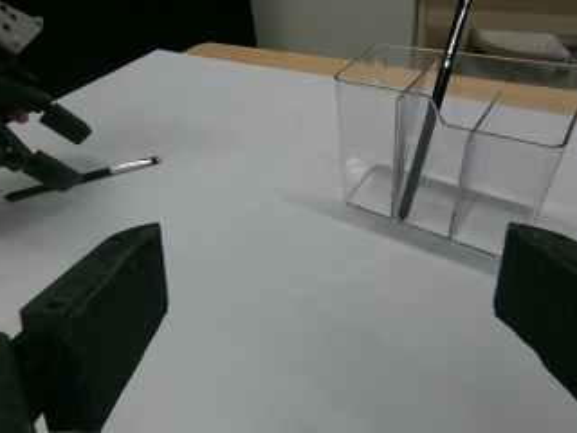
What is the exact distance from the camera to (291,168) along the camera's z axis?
347 millimetres

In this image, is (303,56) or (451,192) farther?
(303,56)

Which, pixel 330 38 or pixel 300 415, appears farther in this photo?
pixel 330 38

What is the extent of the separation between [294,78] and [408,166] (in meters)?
0.29

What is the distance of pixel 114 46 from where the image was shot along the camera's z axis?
135.4 centimetres

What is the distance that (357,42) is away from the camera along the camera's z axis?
5.059 feet

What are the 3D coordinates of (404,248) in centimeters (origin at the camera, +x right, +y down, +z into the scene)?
(7.8, 2.1, 26.2)

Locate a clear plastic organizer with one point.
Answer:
[464,143]

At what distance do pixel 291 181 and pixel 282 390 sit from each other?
17.8 cm

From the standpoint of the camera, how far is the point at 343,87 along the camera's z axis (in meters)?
0.23

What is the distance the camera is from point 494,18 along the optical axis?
4.141ft

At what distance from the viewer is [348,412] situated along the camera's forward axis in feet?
0.63

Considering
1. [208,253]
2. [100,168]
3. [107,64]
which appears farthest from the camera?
[107,64]

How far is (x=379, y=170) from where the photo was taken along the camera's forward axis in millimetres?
259

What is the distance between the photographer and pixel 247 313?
0.24m

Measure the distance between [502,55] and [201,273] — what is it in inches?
73.20

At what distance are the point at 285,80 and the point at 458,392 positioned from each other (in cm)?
40.3

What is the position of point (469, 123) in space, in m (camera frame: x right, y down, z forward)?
(0.122, -0.063, 0.262)
